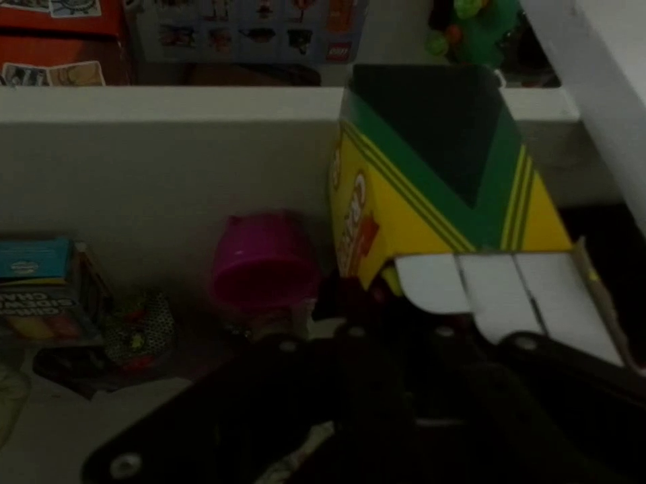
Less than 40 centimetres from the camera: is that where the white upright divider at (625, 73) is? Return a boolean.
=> True
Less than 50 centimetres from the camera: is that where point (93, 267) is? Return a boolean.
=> True
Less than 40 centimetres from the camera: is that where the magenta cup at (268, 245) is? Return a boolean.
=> True
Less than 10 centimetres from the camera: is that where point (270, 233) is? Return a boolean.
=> False
